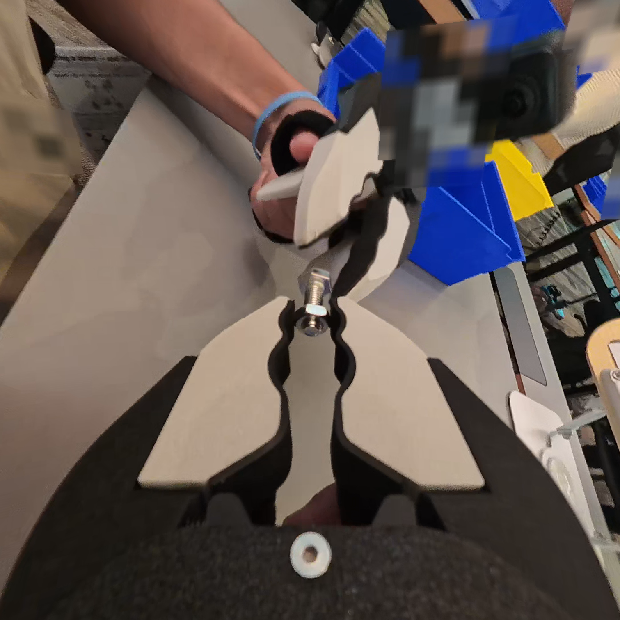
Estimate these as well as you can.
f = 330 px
I'd like the distance from the camera to pixel <385, 305>. Answer in centimeters.
Answer: 38.5 centimeters
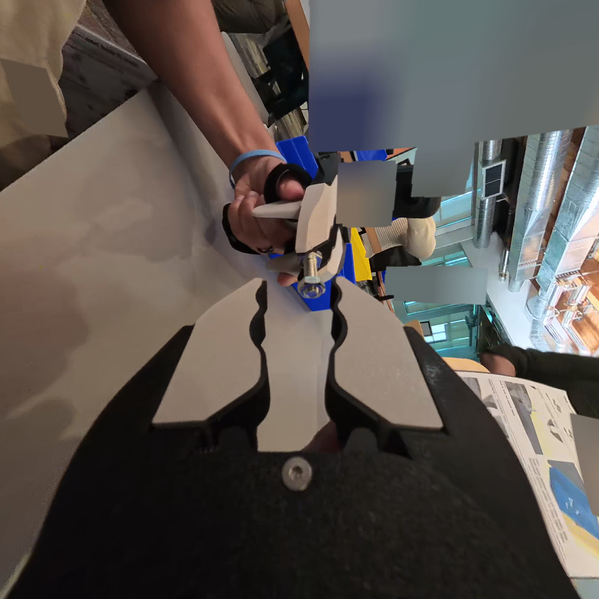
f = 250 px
I'd like the distance from the camera to pixel <382, 445>. Answer in centimeters.
Answer: 6.5 centimeters
